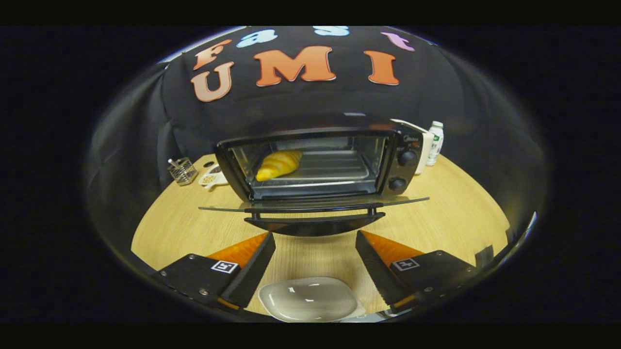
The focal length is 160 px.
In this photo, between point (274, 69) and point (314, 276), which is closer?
point (314, 276)

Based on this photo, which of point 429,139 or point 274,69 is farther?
point 274,69

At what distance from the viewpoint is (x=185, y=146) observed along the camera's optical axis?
2.752 feet

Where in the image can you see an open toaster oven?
[315, 163]

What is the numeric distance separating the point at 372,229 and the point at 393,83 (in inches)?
32.10

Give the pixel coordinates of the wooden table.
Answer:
[450,213]

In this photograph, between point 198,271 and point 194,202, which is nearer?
point 198,271

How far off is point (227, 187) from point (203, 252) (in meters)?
0.257

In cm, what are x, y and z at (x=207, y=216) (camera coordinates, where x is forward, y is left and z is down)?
(34.2, 28.4, 10.8)

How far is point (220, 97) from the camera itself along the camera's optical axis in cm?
65.6

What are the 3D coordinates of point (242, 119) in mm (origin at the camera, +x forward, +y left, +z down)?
(762, 407, -395)

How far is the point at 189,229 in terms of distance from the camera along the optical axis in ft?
0.988

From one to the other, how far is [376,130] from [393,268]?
23.4 centimetres

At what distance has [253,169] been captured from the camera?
0.345 m

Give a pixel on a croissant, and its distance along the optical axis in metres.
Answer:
(278, 164), 0.332 metres

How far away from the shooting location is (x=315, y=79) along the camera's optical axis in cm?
62.0

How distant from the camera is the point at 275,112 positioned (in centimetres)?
74.2

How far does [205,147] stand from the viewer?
869 mm

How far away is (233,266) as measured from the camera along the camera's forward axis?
7.4cm

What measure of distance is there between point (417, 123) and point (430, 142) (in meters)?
0.557
